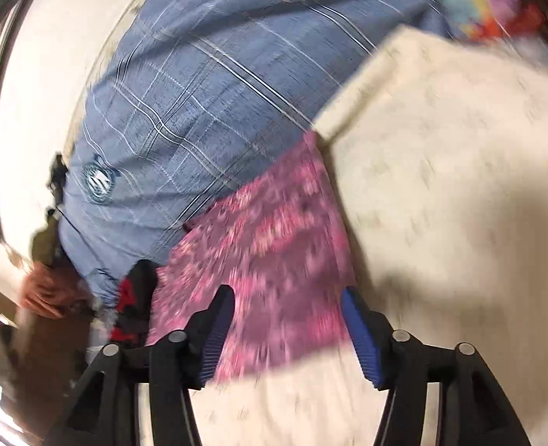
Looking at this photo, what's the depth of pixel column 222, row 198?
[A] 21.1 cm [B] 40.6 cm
B
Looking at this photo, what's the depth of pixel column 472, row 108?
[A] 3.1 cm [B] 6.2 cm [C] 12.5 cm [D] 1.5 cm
C
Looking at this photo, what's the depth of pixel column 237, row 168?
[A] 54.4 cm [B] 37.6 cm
B
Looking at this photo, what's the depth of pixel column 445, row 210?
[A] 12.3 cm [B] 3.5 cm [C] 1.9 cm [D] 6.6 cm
A
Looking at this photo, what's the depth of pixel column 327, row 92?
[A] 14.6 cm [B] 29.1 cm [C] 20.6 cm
B
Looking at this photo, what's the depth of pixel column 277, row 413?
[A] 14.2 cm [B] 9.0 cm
A
